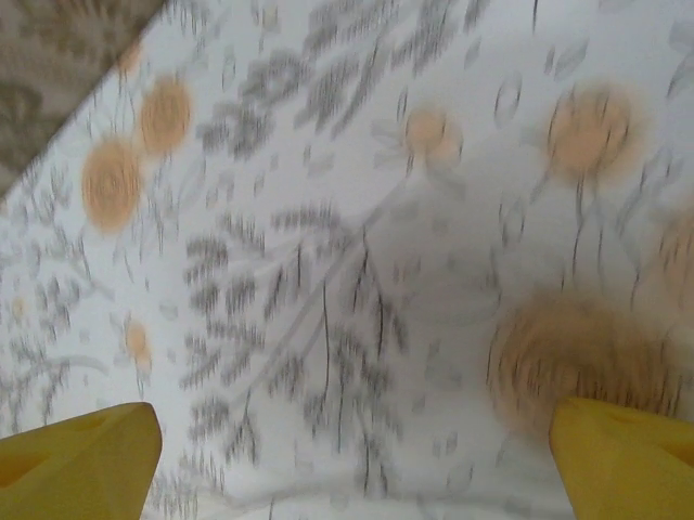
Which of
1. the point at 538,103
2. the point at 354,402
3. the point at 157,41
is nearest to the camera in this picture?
the point at 538,103

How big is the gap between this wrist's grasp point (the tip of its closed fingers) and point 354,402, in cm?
3.3

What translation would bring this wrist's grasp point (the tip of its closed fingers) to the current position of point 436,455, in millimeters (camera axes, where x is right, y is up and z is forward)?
(22, -17, 21)

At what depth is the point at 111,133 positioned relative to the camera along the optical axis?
0.574ft

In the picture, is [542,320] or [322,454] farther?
[322,454]

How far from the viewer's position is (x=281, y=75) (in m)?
0.13

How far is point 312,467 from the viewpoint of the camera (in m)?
0.13

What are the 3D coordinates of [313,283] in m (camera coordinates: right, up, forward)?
(-0.011, -0.007, 0.130)

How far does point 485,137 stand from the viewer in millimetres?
106

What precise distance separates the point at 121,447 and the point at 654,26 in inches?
5.44

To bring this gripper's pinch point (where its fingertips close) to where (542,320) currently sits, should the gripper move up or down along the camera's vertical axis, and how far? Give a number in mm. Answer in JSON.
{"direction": "up", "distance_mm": 21}

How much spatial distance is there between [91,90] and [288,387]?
0.501 ft

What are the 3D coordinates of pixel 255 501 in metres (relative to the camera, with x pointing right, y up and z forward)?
(-0.033, -0.083, 0.144)

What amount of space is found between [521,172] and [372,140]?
0.136 ft

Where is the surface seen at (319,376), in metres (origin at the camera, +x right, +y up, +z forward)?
(-0.009, -0.036, 0.131)

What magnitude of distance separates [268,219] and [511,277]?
7.6cm

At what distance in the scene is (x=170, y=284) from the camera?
0.16 m

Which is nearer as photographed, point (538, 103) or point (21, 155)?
point (538, 103)

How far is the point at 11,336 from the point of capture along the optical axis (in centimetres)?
21.9

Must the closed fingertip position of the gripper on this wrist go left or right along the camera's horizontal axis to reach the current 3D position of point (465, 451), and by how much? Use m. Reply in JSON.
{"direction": "right", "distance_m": 0.029}

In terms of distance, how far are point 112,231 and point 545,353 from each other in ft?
0.55

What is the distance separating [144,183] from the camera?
6.53 inches

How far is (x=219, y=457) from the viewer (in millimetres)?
151

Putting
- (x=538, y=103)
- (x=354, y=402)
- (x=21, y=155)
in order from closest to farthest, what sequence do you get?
1. (x=538, y=103)
2. (x=354, y=402)
3. (x=21, y=155)

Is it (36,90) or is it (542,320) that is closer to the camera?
(542,320)

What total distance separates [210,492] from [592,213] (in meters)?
0.15

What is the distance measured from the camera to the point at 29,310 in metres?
0.21
